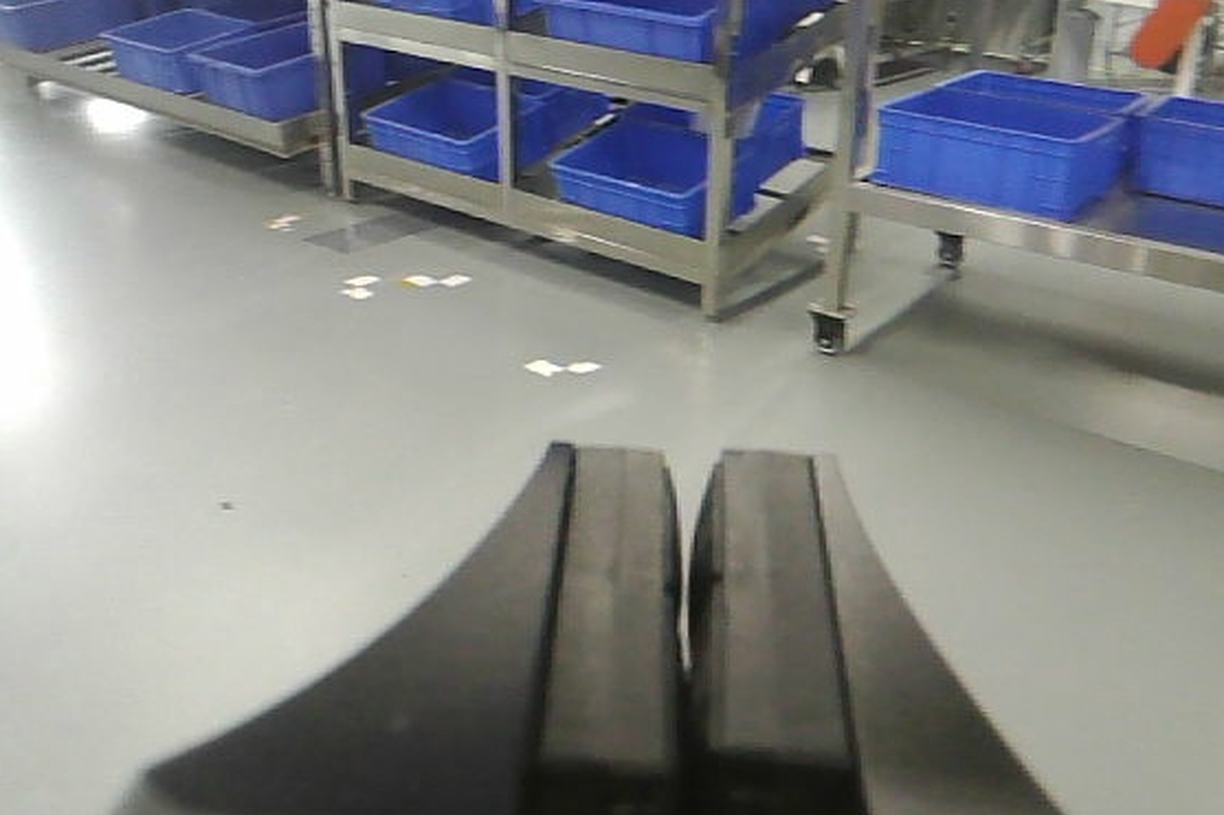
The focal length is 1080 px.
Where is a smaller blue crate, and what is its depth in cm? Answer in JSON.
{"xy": [163, 38], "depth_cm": 341.6}
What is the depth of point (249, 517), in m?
1.65
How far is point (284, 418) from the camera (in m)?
1.93
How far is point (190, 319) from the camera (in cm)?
228.7
